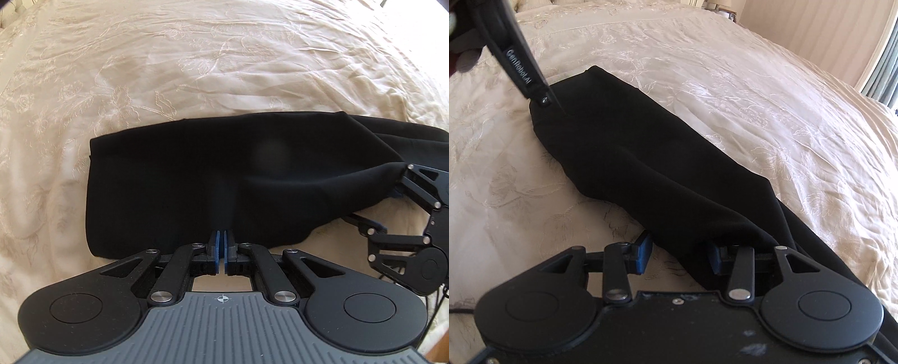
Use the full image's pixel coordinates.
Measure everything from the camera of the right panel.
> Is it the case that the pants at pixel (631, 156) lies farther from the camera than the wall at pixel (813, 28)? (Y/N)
N.
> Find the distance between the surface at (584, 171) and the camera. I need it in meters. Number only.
0.178
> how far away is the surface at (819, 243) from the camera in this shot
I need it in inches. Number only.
7.7
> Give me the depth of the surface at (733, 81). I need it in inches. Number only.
16.5
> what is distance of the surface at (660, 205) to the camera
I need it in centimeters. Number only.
13.5
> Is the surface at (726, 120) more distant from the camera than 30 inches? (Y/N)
N.
